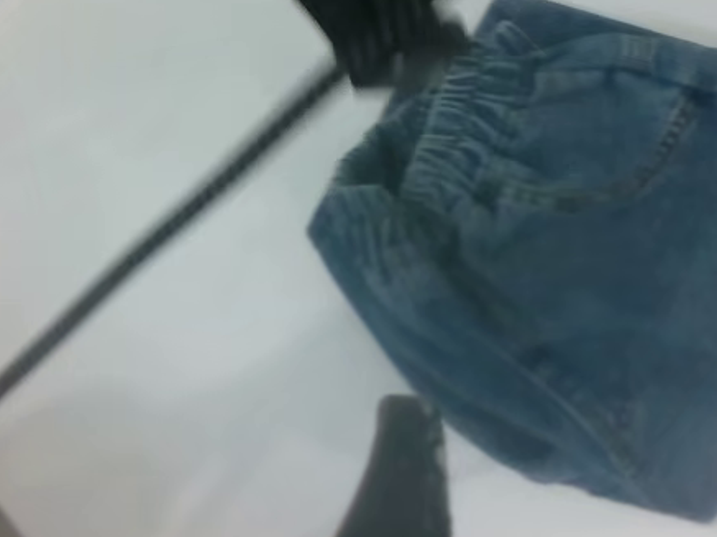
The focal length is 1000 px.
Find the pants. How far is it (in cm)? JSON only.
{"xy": [632, 270], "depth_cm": 47.4}
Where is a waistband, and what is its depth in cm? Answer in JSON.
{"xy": [468, 114], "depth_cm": 53.3}
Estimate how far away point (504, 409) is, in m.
0.491
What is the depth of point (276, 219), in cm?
61.1
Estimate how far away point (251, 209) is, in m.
0.620
